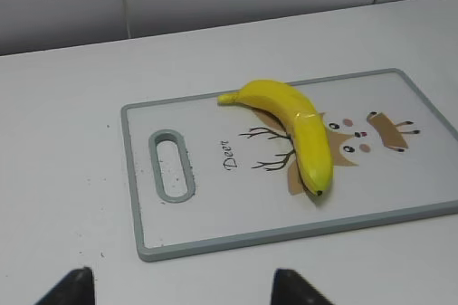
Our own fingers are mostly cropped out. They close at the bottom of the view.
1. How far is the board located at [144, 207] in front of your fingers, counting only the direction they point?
31.1cm.
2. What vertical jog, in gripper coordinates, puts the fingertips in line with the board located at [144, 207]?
10.7cm down.
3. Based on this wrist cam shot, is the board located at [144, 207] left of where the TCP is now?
Yes.
